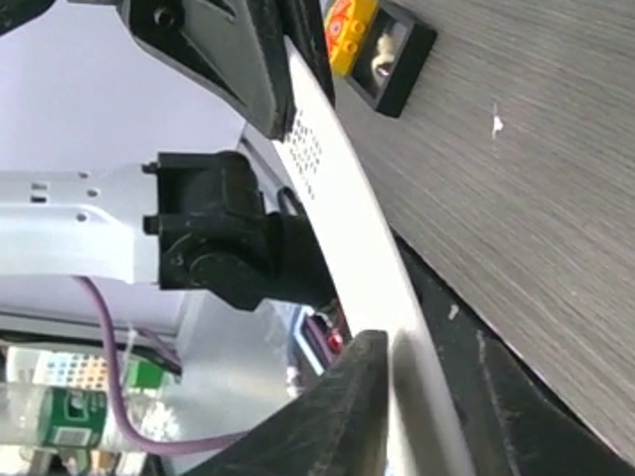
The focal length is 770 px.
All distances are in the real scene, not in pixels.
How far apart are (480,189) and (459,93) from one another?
3.04 inches

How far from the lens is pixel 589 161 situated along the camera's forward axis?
38.1 centimetres

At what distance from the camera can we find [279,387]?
64.7 cm

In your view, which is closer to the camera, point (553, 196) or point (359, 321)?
point (359, 321)

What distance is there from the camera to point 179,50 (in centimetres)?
25.3

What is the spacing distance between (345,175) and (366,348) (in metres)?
0.065

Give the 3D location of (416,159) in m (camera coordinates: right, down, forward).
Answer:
(0.070, -0.054, 0.531)

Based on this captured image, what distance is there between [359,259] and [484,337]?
0.278m

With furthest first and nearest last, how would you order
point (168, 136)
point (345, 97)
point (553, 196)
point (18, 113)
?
1. point (168, 136)
2. point (18, 113)
3. point (345, 97)
4. point (553, 196)

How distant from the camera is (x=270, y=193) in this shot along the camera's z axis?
29.44 inches

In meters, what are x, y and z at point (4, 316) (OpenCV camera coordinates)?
(-0.314, 0.081, 0.844)

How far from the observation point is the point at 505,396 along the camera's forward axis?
10.1cm

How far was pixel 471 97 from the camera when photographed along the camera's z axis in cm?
48.4

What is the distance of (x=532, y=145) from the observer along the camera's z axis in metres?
0.423

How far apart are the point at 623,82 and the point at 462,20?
0.548ft

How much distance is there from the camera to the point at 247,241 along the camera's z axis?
19.60 inches

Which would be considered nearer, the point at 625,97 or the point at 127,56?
the point at 625,97

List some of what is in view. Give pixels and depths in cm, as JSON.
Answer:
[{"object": "panel", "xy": [368, 257], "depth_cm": 16.7}]
